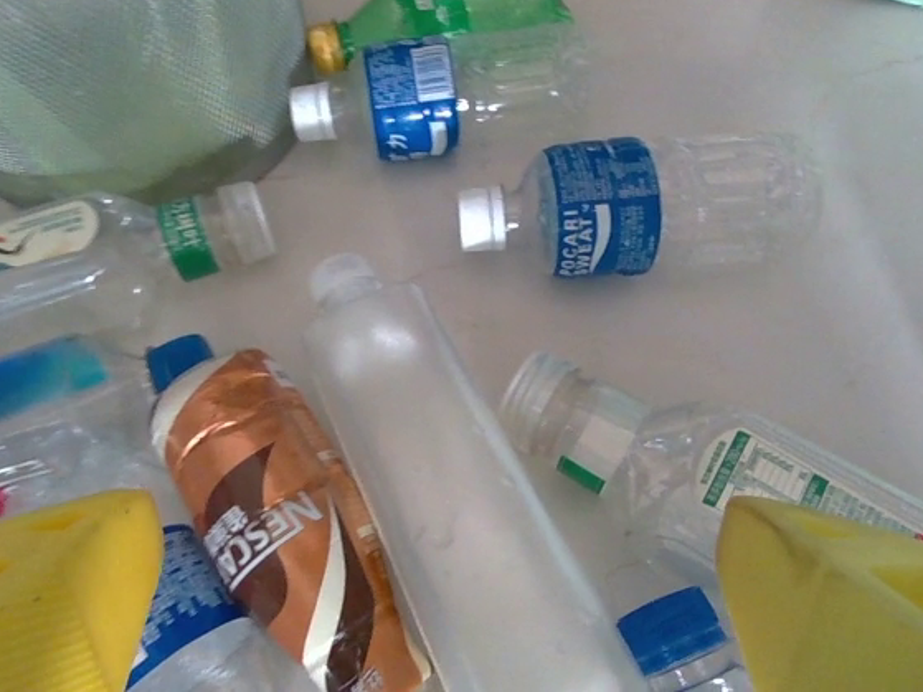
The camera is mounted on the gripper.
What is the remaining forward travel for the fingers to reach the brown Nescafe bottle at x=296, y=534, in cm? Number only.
8.8

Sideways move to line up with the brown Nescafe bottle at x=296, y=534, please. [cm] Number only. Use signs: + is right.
-4.8

